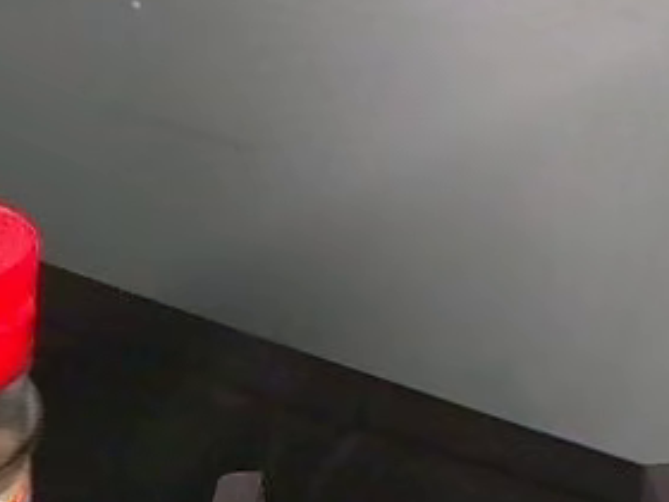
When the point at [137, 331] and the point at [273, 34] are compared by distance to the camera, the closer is the point at [137, 331].
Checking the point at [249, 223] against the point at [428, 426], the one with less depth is the point at [428, 426].
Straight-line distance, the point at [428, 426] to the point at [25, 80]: 523 millimetres.
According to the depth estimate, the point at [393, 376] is 796 millimetres from the camera.
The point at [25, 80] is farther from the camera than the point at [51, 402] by 400 millimetres.
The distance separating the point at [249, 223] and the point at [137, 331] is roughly 353 millimetres.
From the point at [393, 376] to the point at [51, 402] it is 451 millimetres.
